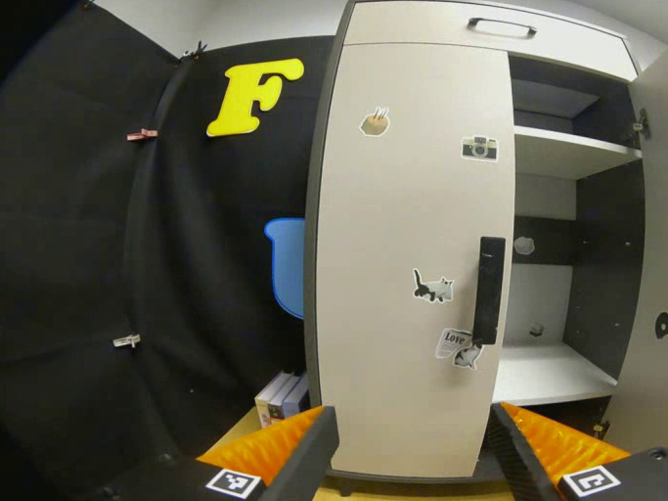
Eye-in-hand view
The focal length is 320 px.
How far is the white shelves at x=559, y=152 from where the picture was taken? Use inches.
16.0
For this image, determine the depth of the spot at x=172, y=113. Use inches.
35.3
Tell me the distance from the viewpoint to the spot at x=471, y=64. Use inches.
14.0
Quick one: the spot at x=428, y=491 nearer the lens than the spot at x=265, y=99?
Yes
Which is closest to the camera between the spot at x=270, y=386 and the spot at x=339, y=464?
spot at x=339, y=464
If I drew a straight line from the spot at x=265, y=99 to the white shelves at x=559, y=152, how long would it be? Use inches.
32.0
What's the depth to the spot at x=213, y=376? Use inches.
36.3
